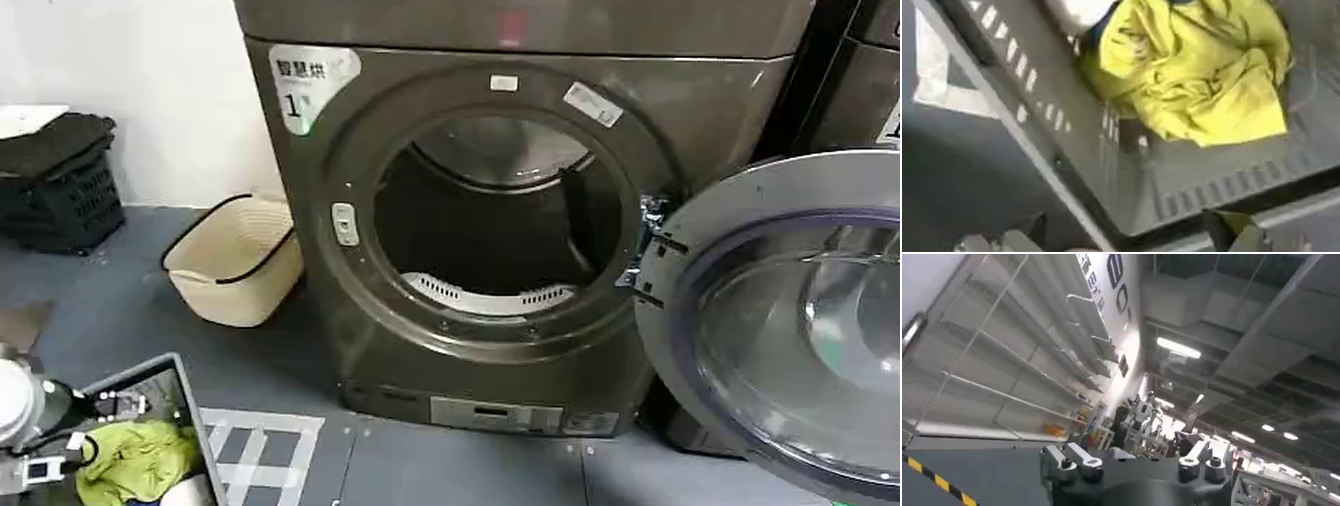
Input: distance camera the grey laundry basket located at column 1019, row 113
Use m. Round it.
Output: 0.35 m
Input: Camera distance of the surface at column 1318, row 138 (m)? Round it.
Output: 0.45 m
Input: Quick one: depth of the surface at column 1273, row 202 (m)? Round it.
Output: 0.43 m
Input: Please verify whether the lens is less than 0.3 m from the surface at column 1251, row 181. Answer yes or no.
Output: no
Input: I'm trying to figure out if the surface at column 1226, row 155 or the surface at column 972, row 3 is closer to the camera. Which?
Output: the surface at column 972, row 3
